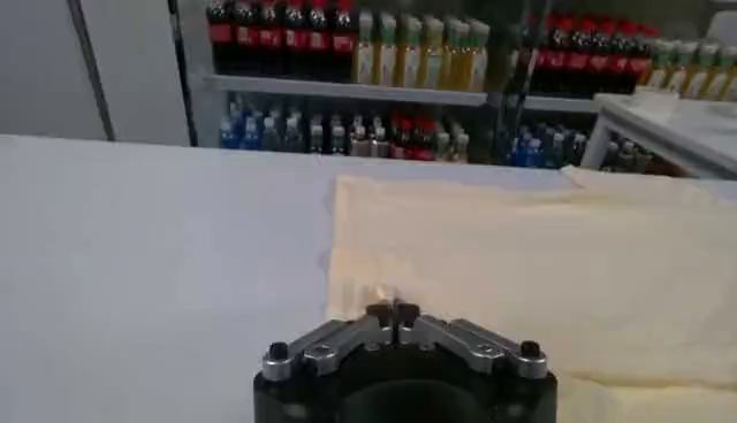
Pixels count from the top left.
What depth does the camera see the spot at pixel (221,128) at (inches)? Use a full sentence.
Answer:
In this image, the depth of the spot at pixel (221,128) is roughly 48.6 inches.
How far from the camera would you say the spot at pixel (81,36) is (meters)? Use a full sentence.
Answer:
The spot at pixel (81,36) sits 1.575 meters from the camera.
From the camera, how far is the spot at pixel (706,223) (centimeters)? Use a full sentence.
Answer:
The spot at pixel (706,223) is at a depth of 44.9 centimeters.
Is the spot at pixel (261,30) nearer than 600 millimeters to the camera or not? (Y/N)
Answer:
N
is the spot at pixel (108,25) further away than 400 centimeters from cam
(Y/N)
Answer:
N
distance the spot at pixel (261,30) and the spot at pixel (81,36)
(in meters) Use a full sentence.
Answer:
The spot at pixel (261,30) and the spot at pixel (81,36) are 1.034 meters apart.
